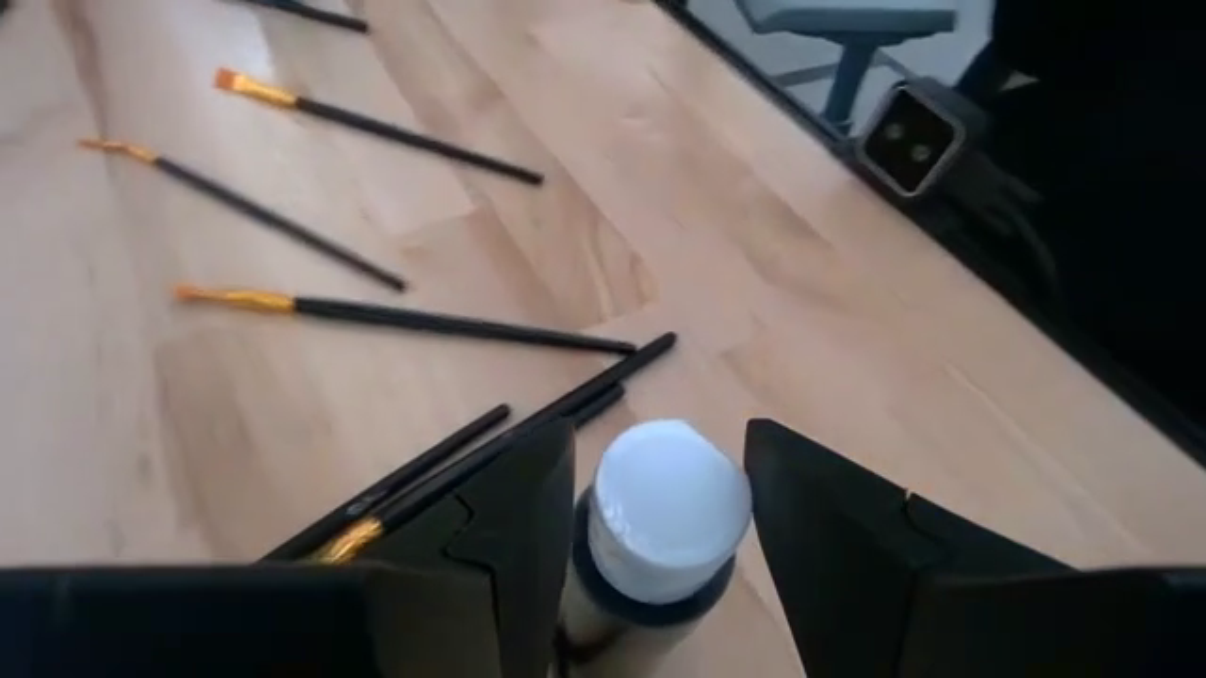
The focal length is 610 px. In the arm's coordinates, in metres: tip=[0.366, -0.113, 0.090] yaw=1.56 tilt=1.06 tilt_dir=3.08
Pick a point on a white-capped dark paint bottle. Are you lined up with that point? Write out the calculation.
White-capped dark paint bottle: pixel (658, 513)
Spot straight below the gripper: (664, 450)
Gap right in the image ~ -0.002 m
Gap up in the image ~ -0.012 m
Image right, in the arm's axes = (cos(yaw), sin(yaw)) = (cos(1.56), sin(1.56)) = (0.011, 1.000)
Image up, in the arm's axes = (-sin(yaw), cos(yaw)) = (-1.000, 0.011)
Move = gap right * image right + gap up * image up = -0.002 * (0.011, 1.000) + (-0.012) * (-1.000, 0.011) = (0.012, -0.002) m
New position = tip + move = (0.366, -0.113) + (0.012, -0.002) = (0.378, -0.115) m
Length of the move = sqrt(0.012**2 + (-0.002)**2) = 0.012 m
Lined up (within 0.02 m)? 0.012 < 0.02, so yes
